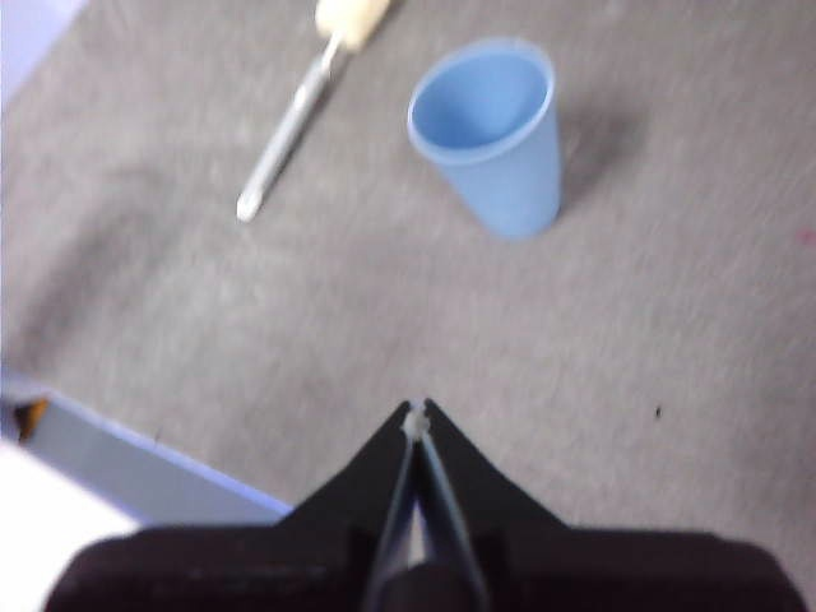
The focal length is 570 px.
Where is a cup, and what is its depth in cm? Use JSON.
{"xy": [482, 107], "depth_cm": 36.1}
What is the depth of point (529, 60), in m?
0.321
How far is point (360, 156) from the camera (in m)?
0.485
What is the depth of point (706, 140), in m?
0.371
